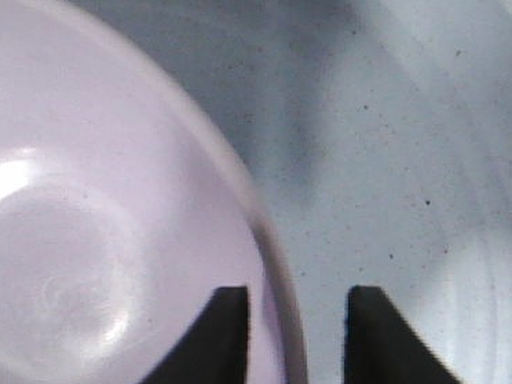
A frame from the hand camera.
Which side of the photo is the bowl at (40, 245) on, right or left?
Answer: Left
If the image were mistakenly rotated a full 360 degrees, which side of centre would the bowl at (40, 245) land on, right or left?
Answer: Left
